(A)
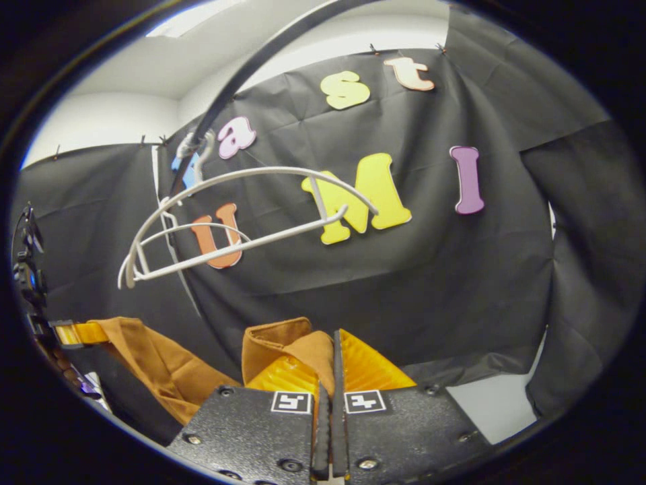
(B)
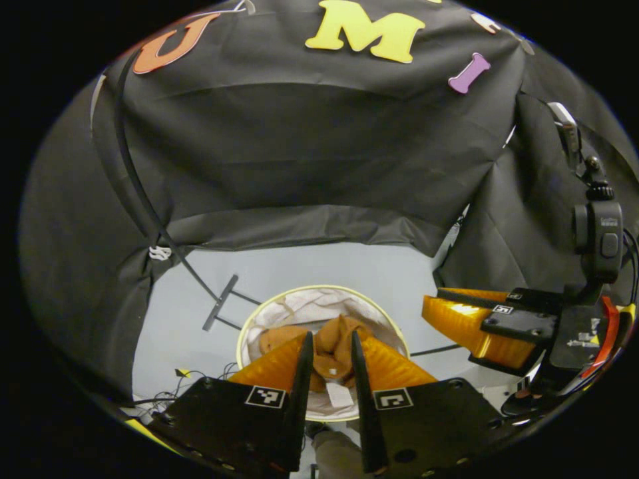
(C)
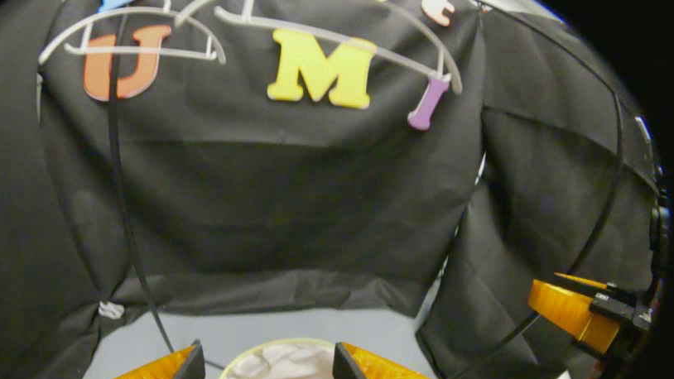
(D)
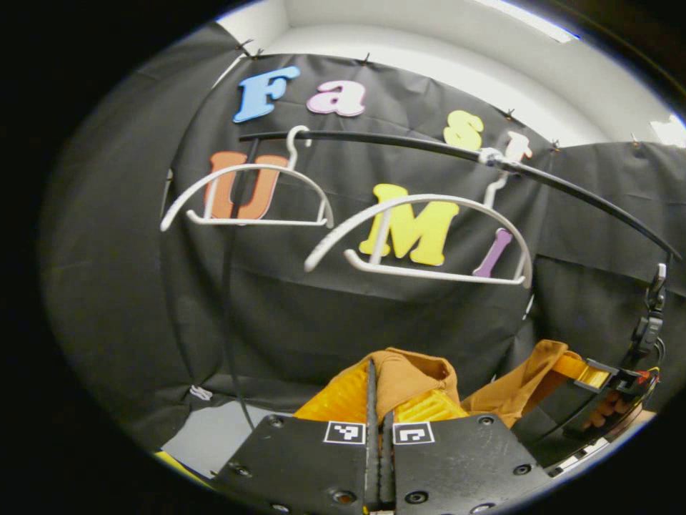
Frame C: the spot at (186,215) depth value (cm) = 73
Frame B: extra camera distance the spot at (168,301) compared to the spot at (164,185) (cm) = 11
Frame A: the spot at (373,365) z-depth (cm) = 9
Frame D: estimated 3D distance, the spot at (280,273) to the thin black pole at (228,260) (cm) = 35
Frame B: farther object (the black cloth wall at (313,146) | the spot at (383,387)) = black cloth wall at (313,146)
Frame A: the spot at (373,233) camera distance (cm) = 75
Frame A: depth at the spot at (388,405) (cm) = 5
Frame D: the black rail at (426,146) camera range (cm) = 24
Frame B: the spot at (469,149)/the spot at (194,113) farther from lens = spot at (469,149)
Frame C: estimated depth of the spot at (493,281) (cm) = 77
